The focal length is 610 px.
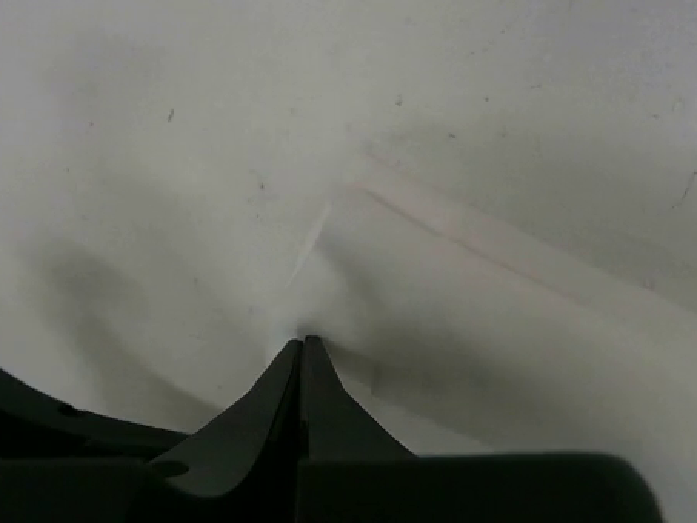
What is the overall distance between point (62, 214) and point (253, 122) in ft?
0.435

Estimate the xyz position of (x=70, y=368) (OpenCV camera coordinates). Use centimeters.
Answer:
(-13.8, 5.3, 29.1)

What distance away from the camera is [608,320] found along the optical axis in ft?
0.469

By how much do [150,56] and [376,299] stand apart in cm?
13.4

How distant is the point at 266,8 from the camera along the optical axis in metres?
0.196

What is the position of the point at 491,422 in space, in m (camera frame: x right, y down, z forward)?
(0.038, 0.043, 0.163)

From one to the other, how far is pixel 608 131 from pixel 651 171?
1.3 centimetres

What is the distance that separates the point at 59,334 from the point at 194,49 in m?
0.163

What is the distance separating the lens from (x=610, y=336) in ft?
0.470

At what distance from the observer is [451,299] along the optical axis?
0.545 feet

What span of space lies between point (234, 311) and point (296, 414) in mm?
121

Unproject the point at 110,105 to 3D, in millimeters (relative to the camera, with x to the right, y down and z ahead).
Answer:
(-100, -66, 251)

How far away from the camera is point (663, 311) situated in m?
0.136

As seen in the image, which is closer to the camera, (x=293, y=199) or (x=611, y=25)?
(x=611, y=25)

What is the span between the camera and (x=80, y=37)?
25.9cm

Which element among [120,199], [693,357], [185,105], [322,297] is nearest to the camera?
[693,357]

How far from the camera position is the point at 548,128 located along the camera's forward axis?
0.147 m

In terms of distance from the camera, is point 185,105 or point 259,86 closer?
point 259,86

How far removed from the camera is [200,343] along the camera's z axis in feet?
0.756

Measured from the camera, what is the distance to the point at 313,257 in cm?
19.4

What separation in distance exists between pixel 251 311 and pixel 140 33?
0.119m

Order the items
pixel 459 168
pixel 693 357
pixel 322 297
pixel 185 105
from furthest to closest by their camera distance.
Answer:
1. pixel 185 105
2. pixel 322 297
3. pixel 459 168
4. pixel 693 357
